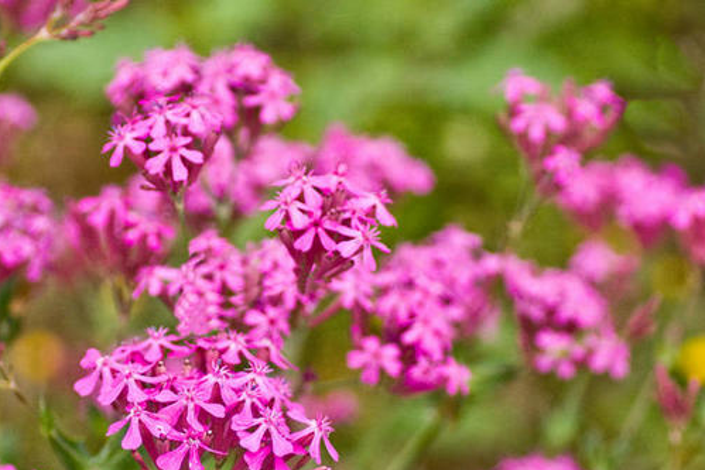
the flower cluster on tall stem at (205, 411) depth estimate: 0.35 metres
